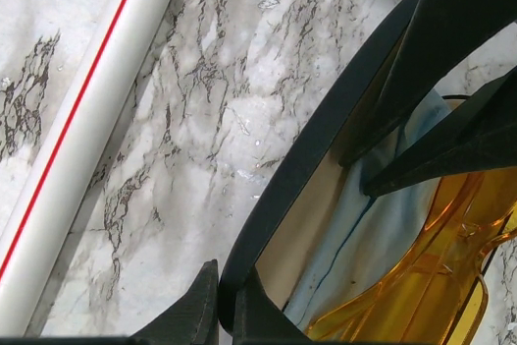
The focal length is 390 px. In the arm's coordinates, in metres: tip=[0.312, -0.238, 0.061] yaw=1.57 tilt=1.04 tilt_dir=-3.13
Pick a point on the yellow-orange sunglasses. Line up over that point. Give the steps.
Yellow-orange sunglasses: at (423, 278)
Spot straight below the gripper: (237, 276)
Error right in the image ~ 0.080 m
Error up in the image ~ -0.002 m
Image right, in the arm's axes = (cos(yaw), sin(yaw)) = (cos(1.57), sin(1.57)) = (0.001, 1.000)
Image up, in the arm's axes = (-sin(yaw), cos(yaw)) = (-1.000, 0.001)
Move = error right * image right + error up * image up = 0.080 * (0.001, 1.000) + (-0.002) * (-1.000, 0.001) = (0.002, 0.080) m
Goal = tip + move = (0.312, -0.238) + (0.002, 0.080) = (0.314, -0.158) m
Length of the move = sqrt(0.002**2 + 0.080**2) = 0.080 m
Lined up before the move (within 0.02 m)? 0.080 >= 0.02, so no
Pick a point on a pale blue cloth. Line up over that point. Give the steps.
Pale blue cloth: at (364, 229)
Spot straight below the gripper: (237, 276)
Error right in the image ~ 0.057 m
Error up in the image ~ 0.020 m
Image right, in the arm's axes = (cos(yaw), sin(yaw)) = (cos(1.57), sin(1.57)) = (0.001, 1.000)
Image up, in the arm's axes = (-sin(yaw), cos(yaw)) = (-1.000, 0.001)
Move = error right * image right + error up * image up = 0.057 * (0.001, 1.000) + 0.020 * (-1.000, 0.001) = (-0.020, 0.057) m
Goal = tip + move = (0.312, -0.238) + (-0.020, 0.057) = (0.292, -0.181) m
Length of the move = sqrt((-0.020)**2 + 0.057**2) = 0.060 m
Lined up before the move (within 0.02 m)? 0.060 >= 0.02, so no
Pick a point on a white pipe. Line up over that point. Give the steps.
White pipe: at (70, 150)
Spot straight below the gripper: (237, 276)
Error right in the image ~ -0.074 m
Error up in the image ~ 0.055 m
Image right, in the arm's axes = (cos(yaw), sin(yaw)) = (cos(1.57), sin(1.57)) = (0.001, 1.000)
Image up, in the arm's axes = (-sin(yaw), cos(yaw)) = (-1.000, 0.001)
Move = error right * image right + error up * image up = -0.074 * (0.001, 1.000) + 0.055 * (-1.000, 0.001) = (-0.055, -0.074) m
Goal = tip + move = (0.312, -0.238) + (-0.055, -0.074) = (0.257, -0.312) m
Length of the move = sqrt((-0.055)**2 + (-0.074)**2) = 0.092 m
Lined up before the move (within 0.02 m)? 0.092 >= 0.02, so no
